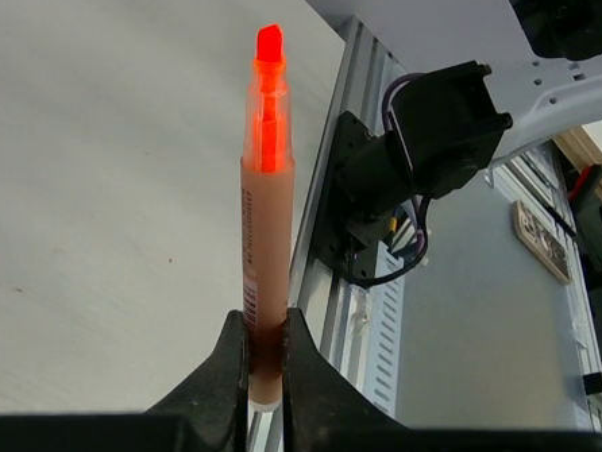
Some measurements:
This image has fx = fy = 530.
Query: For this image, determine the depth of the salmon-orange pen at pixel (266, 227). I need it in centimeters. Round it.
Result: ~11 centimeters
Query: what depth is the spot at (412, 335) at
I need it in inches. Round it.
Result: ~19 inches
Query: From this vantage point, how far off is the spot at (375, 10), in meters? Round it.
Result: ~0.70 meters
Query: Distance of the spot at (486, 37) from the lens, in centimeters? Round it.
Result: ~71 centimeters
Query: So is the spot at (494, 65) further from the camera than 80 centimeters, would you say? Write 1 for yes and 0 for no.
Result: 0
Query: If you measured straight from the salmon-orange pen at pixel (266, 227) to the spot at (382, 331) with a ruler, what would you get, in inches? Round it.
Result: ~15 inches
